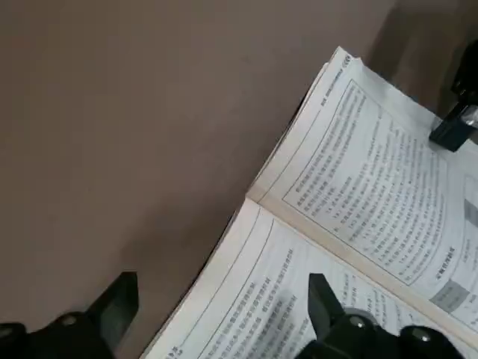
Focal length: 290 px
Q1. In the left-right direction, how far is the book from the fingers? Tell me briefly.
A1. Maybe 90 millimeters right.

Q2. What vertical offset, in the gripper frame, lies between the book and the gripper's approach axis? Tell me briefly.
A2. 31 millimeters up in the tool frame.

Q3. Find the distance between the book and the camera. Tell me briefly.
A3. The book sits about 207 millimeters away.

